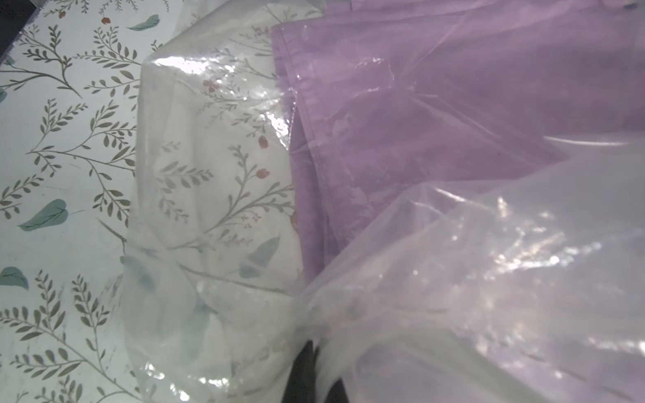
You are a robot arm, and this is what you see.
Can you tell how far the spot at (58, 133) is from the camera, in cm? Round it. The range from the camera to the spot at (58, 133) is 20 centimetres.
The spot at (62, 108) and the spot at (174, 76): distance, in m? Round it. Between the spot at (62, 108) and the spot at (174, 76), the distance is 0.09 metres.
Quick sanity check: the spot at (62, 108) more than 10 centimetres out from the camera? yes
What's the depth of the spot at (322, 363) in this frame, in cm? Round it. The depth of the spot at (322, 363) is 8 centimetres.
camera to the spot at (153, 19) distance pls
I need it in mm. Relative to the camera, the spot at (153, 19) sits at a depth of 235 millimetres.
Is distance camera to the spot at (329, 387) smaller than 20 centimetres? yes
